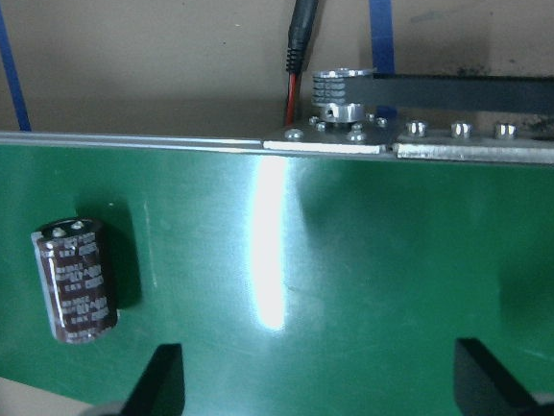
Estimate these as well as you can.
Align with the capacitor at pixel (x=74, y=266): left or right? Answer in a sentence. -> The capacitor at pixel (x=74, y=266) is positioned to the gripper's left.
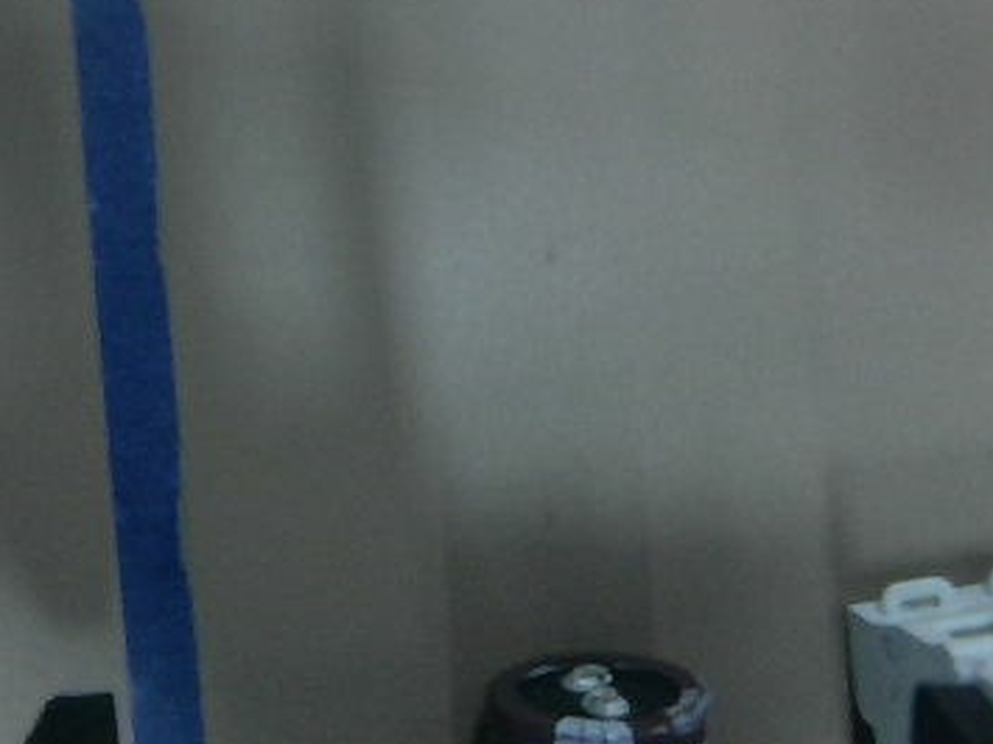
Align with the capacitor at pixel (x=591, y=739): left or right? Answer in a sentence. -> The capacitor at pixel (x=591, y=739) is positioned to the gripper's right.
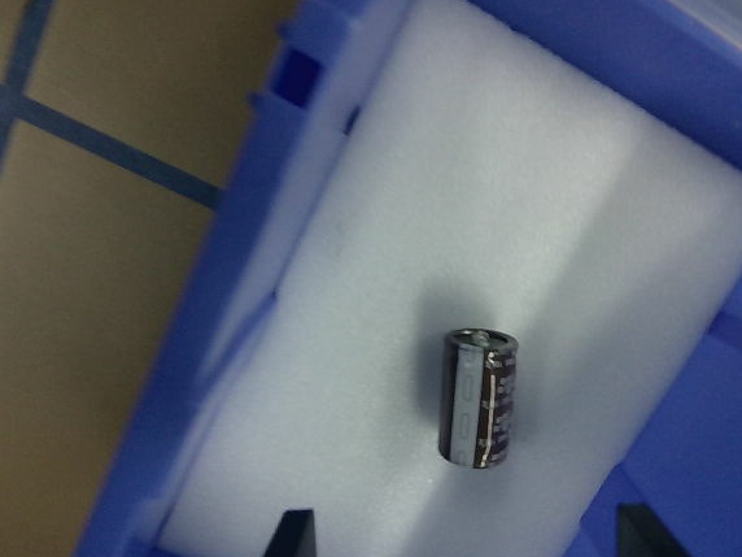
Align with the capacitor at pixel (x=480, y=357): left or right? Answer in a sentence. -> The capacitor at pixel (x=480, y=357) is positioned to the gripper's right.
